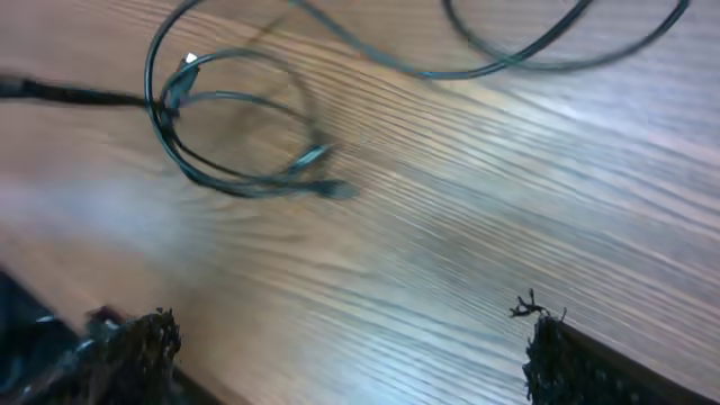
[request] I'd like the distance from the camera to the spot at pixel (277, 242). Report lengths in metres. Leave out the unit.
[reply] 0.335
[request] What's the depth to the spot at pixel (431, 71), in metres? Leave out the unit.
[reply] 0.268
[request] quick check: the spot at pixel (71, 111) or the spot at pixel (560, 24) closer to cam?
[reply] spot at pixel (560, 24)
